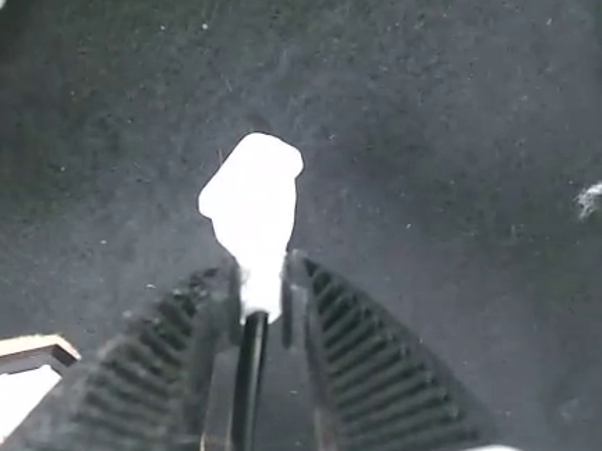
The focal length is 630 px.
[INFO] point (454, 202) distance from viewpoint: 0.20 meters
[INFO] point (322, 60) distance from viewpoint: 0.18 meters
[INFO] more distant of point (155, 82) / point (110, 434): point (155, 82)
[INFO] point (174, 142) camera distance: 0.19 meters
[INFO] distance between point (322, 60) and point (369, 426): 0.12 meters
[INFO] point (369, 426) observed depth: 0.09 meters
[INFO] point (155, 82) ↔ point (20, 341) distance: 0.10 meters
